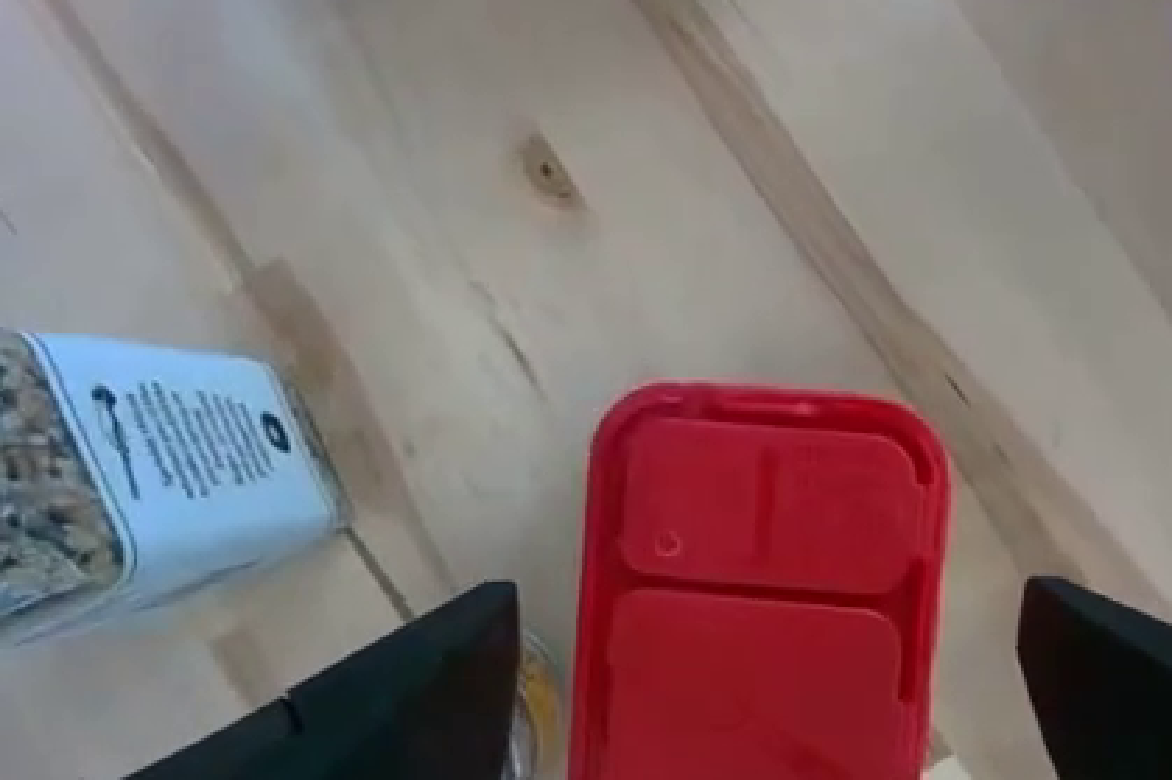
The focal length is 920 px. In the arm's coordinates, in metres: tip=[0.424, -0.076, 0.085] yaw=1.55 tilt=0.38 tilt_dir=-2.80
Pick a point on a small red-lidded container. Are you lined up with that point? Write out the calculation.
Small red-lidded container: pixel (765, 641)
Spot straight below the gripper: (798, 618)
Error right in the image ~ -0.004 m
Error up in the image ~ -0.003 m
Image right, in the arm's axes = (cos(yaw), sin(yaw)) = (cos(1.55), sin(1.55)) = (0.021, 1.000)
Image up, in the arm's axes = (-sin(yaw), cos(yaw)) = (-1.000, 0.021)
Move = error right * image right + error up * image up = -0.004 * (0.021, 1.000) + (-0.003) * (-1.000, 0.021) = (0.003, -0.004) m
New position = tip + move = (0.424, -0.076) + (0.003, -0.004) = (0.427, -0.080) m
Length of the move = sqrt(0.003**2 + (-0.004)**2) = 0.005 m
Lined up (within 0.02 m)? 0.005 < 0.02, so yes
